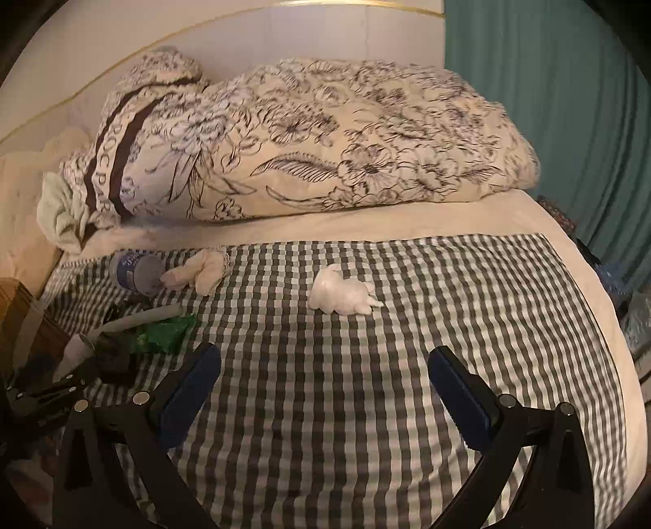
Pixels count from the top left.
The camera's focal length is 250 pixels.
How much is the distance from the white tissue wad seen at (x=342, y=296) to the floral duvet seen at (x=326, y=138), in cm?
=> About 26.4 cm
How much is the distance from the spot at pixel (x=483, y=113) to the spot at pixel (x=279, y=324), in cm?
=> About 62.4 cm
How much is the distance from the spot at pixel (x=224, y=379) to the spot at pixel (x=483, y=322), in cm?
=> About 29.3 cm
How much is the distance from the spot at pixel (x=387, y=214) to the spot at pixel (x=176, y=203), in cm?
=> About 36.2 cm
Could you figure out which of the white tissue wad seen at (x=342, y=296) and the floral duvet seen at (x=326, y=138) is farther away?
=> The floral duvet
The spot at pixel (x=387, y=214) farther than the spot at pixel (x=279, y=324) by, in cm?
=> About 13.9 cm
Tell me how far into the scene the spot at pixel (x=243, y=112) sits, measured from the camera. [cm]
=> About 35.5 cm
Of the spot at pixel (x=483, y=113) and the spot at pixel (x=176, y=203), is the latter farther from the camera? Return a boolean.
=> False
